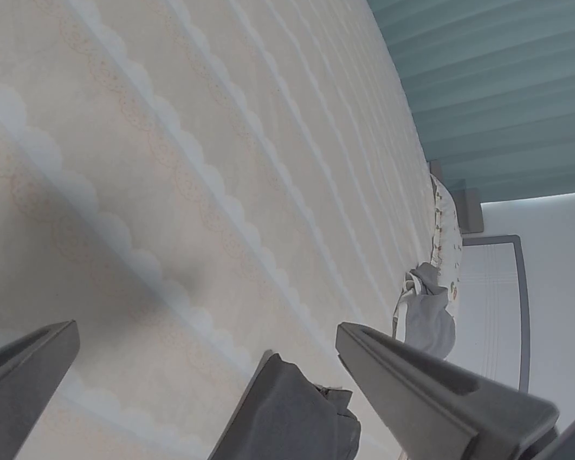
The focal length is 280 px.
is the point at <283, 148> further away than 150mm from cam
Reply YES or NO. YES
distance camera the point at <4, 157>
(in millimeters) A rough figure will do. approx. 81mm
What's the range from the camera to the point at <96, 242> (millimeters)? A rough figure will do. approx. 122mm
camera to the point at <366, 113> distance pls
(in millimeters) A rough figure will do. approx. 525mm
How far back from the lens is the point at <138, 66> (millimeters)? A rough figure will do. approx. 138mm
